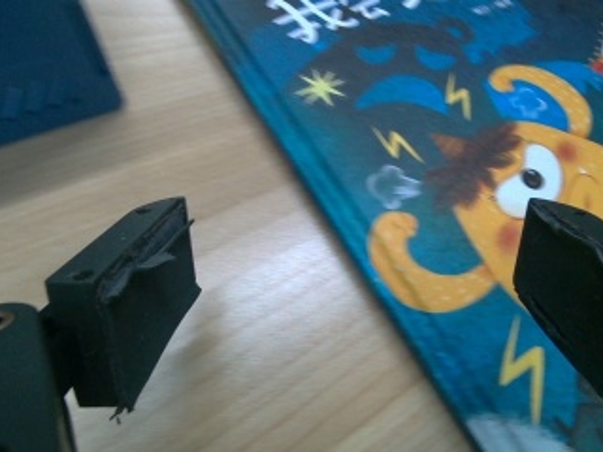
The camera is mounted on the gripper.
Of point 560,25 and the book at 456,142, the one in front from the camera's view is the book at 456,142.
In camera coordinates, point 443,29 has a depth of 179 mm.
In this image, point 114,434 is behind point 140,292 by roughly 32 mm.
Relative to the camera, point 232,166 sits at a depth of 143 mm.
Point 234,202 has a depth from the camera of 137 mm.
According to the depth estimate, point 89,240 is 128 mm from the camera.
